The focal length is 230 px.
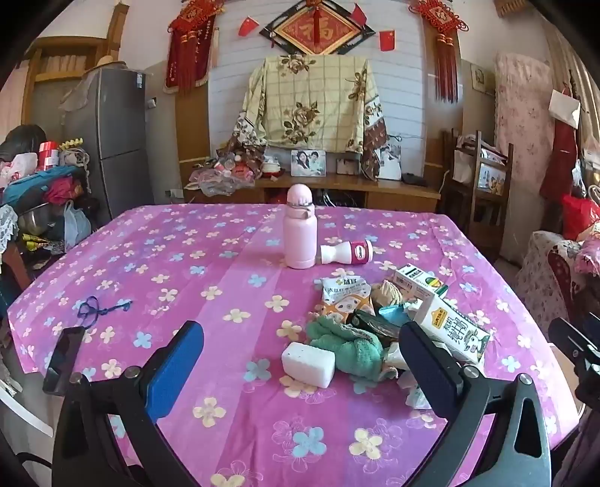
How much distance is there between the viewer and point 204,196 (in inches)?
59.92

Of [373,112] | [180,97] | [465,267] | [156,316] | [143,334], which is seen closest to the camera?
[143,334]

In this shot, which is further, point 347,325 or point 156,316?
point 156,316

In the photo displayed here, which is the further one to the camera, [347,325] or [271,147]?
[271,147]

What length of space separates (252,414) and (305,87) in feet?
5.711

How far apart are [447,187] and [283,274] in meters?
1.646

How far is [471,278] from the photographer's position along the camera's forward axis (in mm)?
429

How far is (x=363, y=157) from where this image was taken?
140.1 centimetres

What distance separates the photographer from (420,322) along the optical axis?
0.251m

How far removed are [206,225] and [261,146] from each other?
1048 millimetres

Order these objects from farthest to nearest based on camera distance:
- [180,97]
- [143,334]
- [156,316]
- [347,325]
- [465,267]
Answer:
1. [180,97]
2. [465,267]
3. [156,316]
4. [143,334]
5. [347,325]

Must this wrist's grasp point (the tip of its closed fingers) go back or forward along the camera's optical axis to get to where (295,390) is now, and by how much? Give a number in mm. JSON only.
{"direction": "forward", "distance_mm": 114}

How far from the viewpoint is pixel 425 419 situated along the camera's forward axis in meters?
0.190

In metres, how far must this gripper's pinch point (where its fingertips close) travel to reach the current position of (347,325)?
0.170

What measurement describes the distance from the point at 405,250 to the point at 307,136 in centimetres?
129.2

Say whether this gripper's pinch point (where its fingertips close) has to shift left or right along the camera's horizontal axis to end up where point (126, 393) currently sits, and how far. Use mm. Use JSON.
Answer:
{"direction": "left", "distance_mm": 57}

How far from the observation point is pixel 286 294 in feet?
1.337

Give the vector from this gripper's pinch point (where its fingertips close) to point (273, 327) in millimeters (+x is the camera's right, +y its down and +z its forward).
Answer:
(-40, 72, 209)

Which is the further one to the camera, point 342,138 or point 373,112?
point 342,138

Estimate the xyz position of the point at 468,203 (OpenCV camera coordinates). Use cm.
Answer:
(112.4, -35.5, 119.7)

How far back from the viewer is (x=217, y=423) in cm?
19.9

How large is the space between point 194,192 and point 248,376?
72.39 inches

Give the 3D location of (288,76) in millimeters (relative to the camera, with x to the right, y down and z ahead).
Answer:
(-75, -1274, 1253)

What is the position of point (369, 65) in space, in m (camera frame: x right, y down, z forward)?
(0.498, -1.352, 1.144)

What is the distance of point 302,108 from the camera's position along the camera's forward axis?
4.529 feet

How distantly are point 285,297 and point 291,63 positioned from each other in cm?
165.1

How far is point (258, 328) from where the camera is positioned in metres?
0.335
